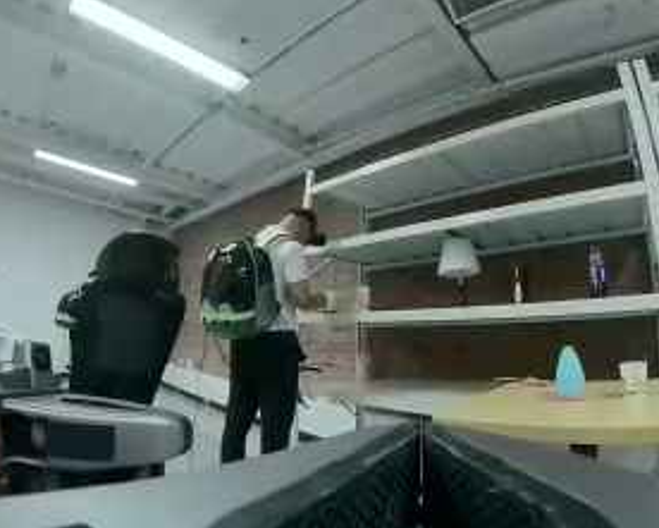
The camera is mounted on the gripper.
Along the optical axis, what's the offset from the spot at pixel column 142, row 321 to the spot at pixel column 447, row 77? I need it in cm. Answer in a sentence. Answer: It's 145 cm deeper.
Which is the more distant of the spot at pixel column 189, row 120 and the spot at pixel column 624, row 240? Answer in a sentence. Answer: I'd go with the spot at pixel column 189, row 120.
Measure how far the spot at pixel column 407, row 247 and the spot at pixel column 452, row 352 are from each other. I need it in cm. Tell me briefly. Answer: Approximately 74 cm.
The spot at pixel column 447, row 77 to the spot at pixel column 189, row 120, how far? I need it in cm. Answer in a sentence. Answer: I'd say 252 cm.
